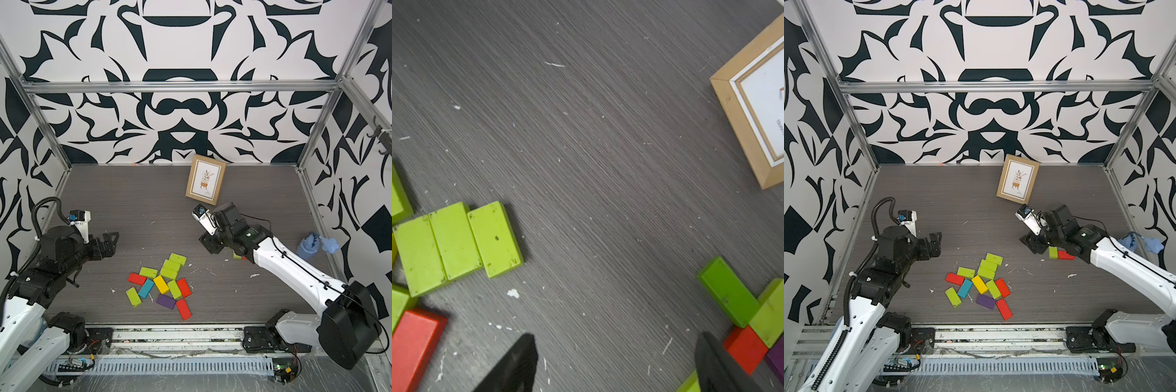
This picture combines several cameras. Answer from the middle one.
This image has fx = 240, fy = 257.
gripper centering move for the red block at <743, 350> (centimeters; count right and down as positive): (+10.9, +11.9)
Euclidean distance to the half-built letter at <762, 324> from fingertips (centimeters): 19.3
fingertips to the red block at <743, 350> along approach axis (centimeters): 8.0
